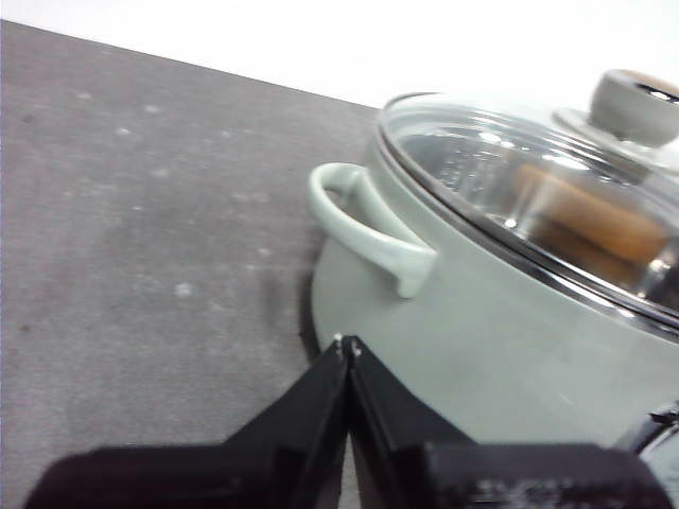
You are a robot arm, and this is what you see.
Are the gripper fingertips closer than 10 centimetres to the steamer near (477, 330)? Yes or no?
Yes
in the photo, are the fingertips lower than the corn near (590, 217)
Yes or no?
Yes.
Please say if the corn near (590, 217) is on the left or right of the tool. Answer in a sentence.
Horizontally, the corn near (590, 217) is offset from the gripper to the right.
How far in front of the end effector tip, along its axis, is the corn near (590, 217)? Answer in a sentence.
Measured along the approach axis, the fingertips are short of the corn near (590, 217) by 19 centimetres.
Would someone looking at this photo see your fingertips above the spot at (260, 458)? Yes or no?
Yes.
